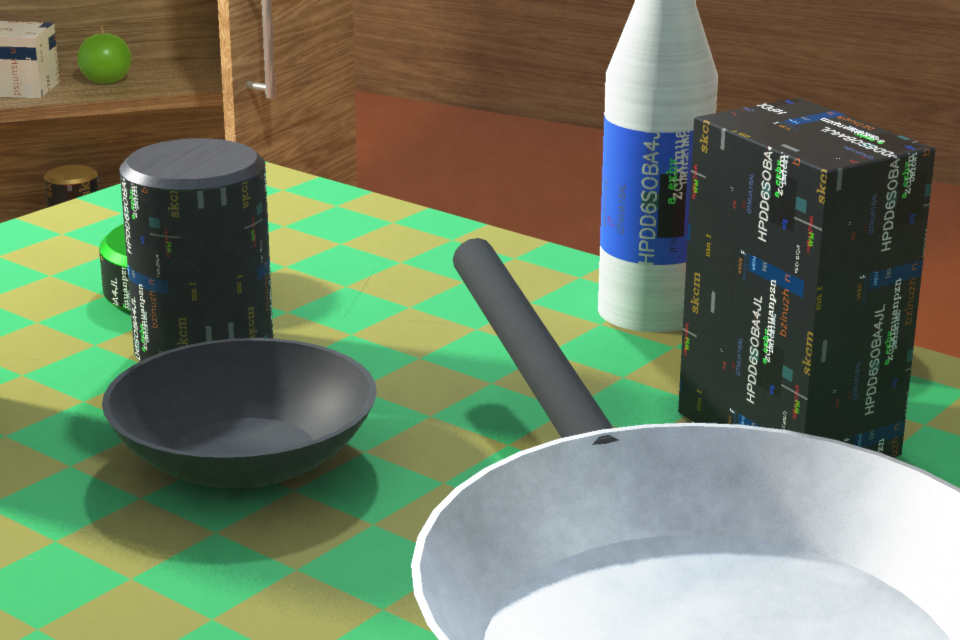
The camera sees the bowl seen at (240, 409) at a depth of 89 centimeters.
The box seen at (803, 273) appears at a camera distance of 79 centimeters.
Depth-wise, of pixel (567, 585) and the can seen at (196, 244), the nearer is pixel (567, 585).
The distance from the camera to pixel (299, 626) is 72 centimeters.
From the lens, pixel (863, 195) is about 78 centimeters away.
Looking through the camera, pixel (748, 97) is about 349 centimeters away.
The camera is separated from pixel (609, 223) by 98 centimeters.
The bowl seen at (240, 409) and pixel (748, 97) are 272 centimeters apart.
